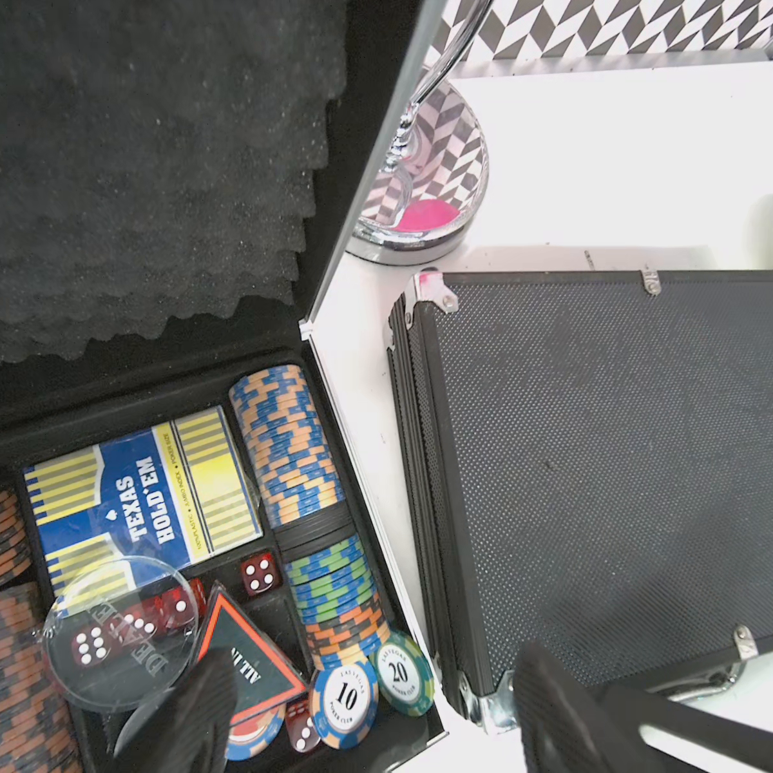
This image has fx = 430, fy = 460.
Along the line the hand is pointing, how far ahead of the fingertips does the black case seen at <653, 492> lie? Give it in cm. Number only.
12
How much left-right adjustment before the fingers are lined up with the black case seen at <653, 492>? Give it in cm.
right: 17
